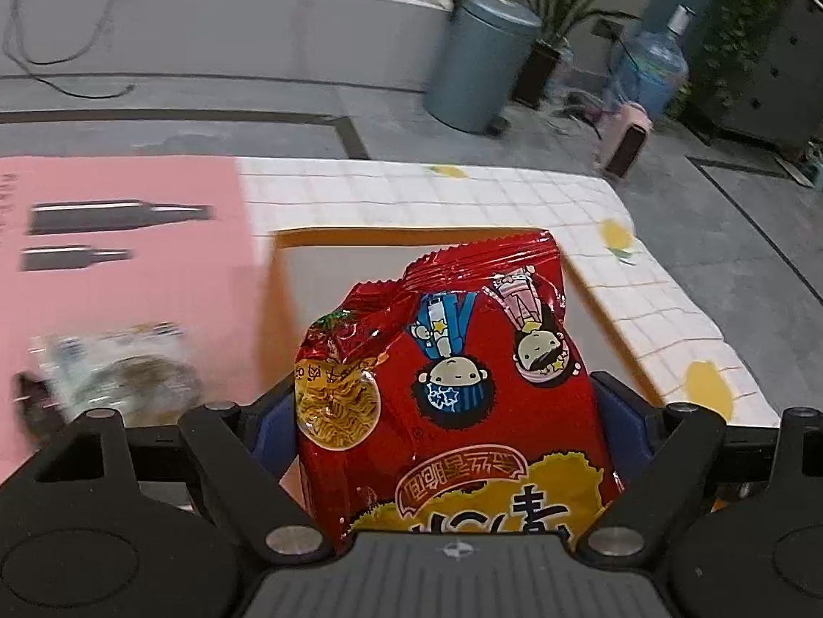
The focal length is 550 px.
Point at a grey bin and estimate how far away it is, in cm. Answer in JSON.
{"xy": [480, 62], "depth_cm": 148.6}
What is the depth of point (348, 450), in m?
0.118
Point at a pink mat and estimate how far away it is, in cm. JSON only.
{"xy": [86, 274], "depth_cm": 35.1}
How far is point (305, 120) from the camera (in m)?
1.370
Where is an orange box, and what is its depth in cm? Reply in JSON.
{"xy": [381, 237], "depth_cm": 34.4}
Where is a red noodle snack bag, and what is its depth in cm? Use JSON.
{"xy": [449, 384], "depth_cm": 12.5}
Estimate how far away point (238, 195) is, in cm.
47.7
